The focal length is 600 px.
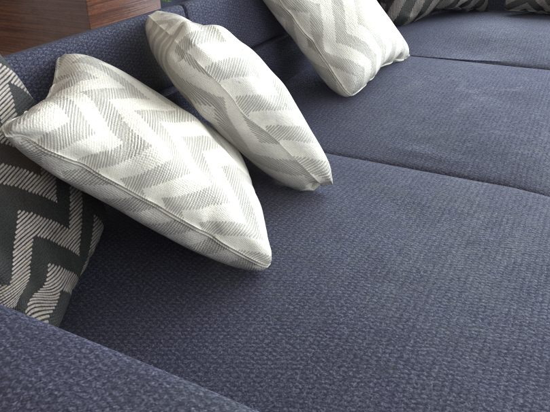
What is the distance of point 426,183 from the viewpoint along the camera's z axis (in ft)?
3.90

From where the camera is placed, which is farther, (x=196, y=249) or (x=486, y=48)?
(x=486, y=48)

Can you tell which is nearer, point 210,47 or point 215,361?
point 215,361

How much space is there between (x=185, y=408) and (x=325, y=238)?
0.55 m

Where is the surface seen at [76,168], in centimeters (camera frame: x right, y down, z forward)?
(-26, -5, 78)

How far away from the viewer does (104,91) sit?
877mm

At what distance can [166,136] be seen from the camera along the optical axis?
87cm

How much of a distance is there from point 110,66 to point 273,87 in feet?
0.96

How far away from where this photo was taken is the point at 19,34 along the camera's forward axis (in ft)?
8.48

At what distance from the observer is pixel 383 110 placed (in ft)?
4.95

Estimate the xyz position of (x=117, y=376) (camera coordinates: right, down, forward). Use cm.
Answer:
(-13, 14, 50)

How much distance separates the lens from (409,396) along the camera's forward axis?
28.1 inches

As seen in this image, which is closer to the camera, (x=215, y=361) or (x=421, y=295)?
(x=215, y=361)

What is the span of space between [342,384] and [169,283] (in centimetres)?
31

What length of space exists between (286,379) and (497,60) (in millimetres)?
1514

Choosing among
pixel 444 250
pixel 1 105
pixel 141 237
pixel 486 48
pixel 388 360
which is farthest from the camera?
pixel 486 48

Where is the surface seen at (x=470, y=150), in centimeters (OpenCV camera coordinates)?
(43, -12, 131)

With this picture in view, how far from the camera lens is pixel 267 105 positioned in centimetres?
105

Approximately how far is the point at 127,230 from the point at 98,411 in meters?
0.62

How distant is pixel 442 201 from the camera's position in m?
1.12

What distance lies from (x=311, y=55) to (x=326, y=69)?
0.06 meters

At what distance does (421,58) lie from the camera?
1946mm

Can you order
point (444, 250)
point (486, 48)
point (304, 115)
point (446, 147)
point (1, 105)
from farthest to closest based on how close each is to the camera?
point (486, 48)
point (304, 115)
point (446, 147)
point (444, 250)
point (1, 105)
